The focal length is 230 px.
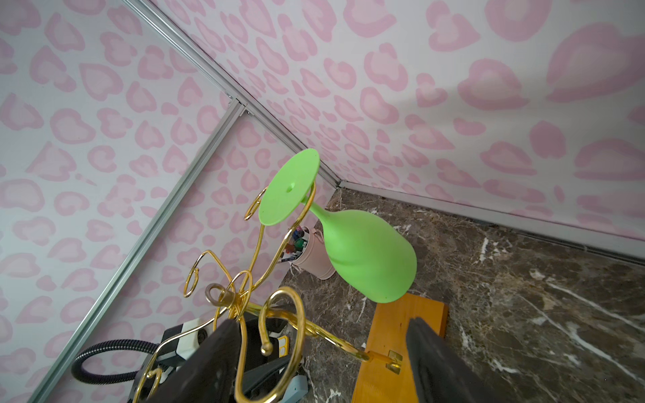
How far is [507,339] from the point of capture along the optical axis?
11.86 inches

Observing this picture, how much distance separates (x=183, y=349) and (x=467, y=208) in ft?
1.603

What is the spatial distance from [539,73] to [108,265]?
0.863m

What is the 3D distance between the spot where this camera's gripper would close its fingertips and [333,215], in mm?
131

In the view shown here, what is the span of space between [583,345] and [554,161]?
19.8 centimetres

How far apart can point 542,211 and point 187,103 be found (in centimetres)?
77.0

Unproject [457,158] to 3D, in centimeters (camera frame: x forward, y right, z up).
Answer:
(35.3, 21.4, 6.4)

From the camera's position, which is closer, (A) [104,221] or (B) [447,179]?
(B) [447,179]

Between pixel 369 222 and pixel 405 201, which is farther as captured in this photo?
pixel 405 201

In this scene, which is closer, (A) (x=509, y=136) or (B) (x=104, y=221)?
(A) (x=509, y=136)

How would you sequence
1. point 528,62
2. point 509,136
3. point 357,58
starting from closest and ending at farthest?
point 528,62 < point 509,136 < point 357,58

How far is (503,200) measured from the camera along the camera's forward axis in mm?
370

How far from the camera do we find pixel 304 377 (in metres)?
0.482

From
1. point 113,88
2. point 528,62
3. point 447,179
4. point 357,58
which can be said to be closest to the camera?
point 528,62

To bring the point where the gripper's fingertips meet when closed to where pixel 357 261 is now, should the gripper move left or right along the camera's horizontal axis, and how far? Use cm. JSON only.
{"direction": "right", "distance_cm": 3.6}

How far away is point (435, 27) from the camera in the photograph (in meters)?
0.218

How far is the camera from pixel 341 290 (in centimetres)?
54.5

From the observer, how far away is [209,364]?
0.238 feet

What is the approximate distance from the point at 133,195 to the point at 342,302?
0.578 meters

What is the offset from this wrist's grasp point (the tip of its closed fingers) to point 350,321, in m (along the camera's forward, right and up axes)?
(0.391, 0.065, -0.189)

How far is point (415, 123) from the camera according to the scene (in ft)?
1.126

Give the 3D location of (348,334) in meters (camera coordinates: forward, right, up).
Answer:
(0.474, 0.060, -0.259)

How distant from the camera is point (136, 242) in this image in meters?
0.577

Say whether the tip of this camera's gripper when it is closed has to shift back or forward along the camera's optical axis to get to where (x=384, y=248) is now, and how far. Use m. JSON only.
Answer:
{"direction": "forward", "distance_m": 0.127}

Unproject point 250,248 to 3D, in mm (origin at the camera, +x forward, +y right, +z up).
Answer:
(746, -230, -142)

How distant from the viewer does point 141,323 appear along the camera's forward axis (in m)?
0.637

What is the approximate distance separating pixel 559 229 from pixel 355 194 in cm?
44.0
